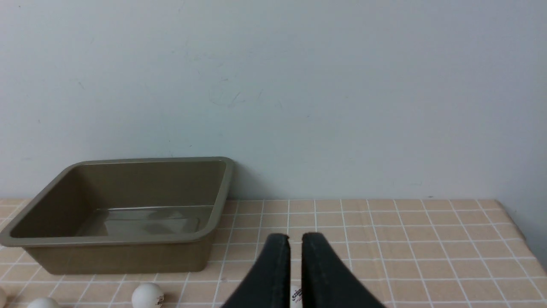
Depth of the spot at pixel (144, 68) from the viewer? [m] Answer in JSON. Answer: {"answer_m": 0.630}
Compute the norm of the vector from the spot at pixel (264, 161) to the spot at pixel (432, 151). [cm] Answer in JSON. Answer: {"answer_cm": 29.1}
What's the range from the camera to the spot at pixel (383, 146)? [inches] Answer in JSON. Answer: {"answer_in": 26.1}
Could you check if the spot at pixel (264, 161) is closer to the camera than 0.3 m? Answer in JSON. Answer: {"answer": false}
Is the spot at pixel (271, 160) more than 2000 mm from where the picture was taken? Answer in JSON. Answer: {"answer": false}
